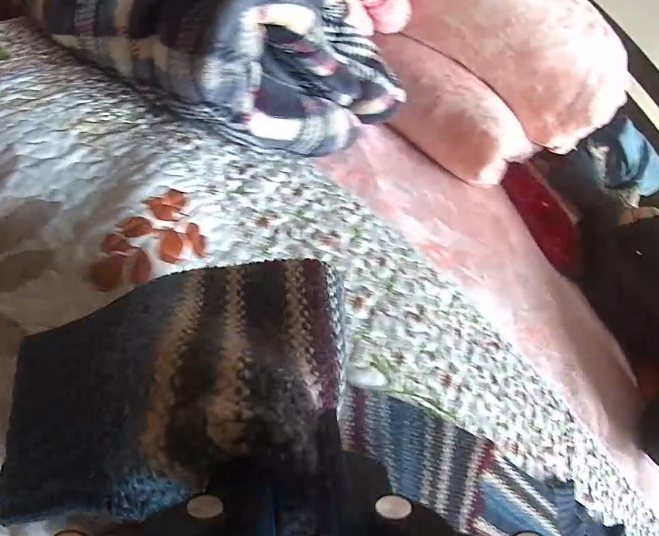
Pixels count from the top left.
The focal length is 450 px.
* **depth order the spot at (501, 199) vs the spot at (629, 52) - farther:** spot at (629, 52)
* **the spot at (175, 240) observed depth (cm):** 28.1
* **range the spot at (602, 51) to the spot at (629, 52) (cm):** 108.6
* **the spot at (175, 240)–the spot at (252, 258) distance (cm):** 6.2
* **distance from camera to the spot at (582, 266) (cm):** 77.9
